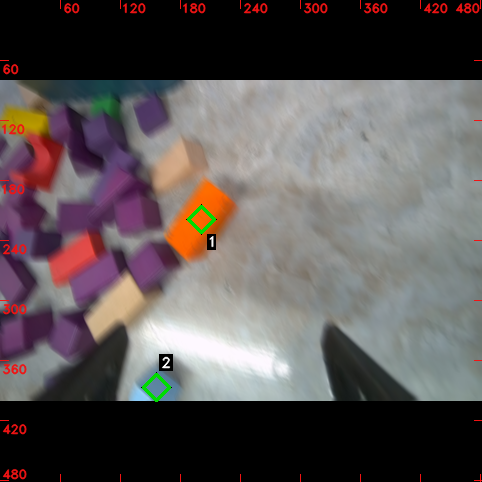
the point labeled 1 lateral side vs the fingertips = Left
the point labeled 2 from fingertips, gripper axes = 0.068 m left, 0.131 m down, 0.043 m forward
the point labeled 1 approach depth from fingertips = 0.110 m
